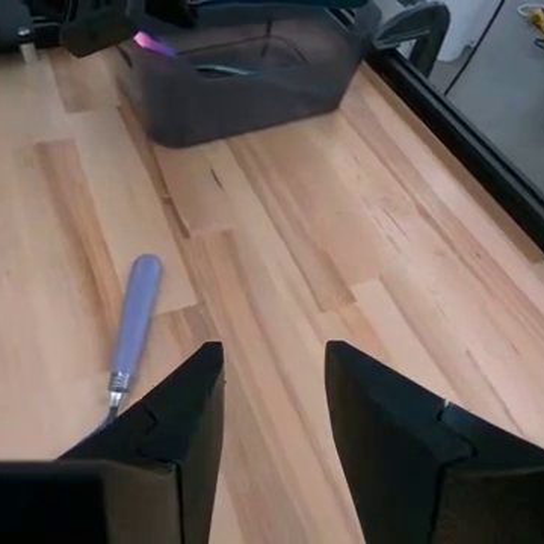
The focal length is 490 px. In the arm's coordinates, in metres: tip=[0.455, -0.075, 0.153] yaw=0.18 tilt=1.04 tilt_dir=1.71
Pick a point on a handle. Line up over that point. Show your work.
Handle: pixel (145, 269)
Spot straight below the gripper: (232, 522)
Error right in the image ≈ -0.056 m
Error up in the image ≈ 0.140 m
Image right, in the arm's axes = (cos(yaw), sin(yaw)) = (cos(0.18), sin(0.18)) = (0.984, 0.179)
Image up, in the arm's axes = (-sin(yaw), cos(yaw)) = (-0.179, 0.984)
Move = error right × image right + error up × image up = -0.056 × (0.984, 0.179) + 0.140 × (-0.179, 0.984) = (-0.080, 0.128) m
Target = tip + move = (0.455, -0.075) + (-0.080, 0.128) = (0.375, 0.053) m
Length of the move = √((-0.080)² + 0.128²) = 0.151 m
Already lined up (within 0.02 m)? 0.151 ≥ 0.02, so no
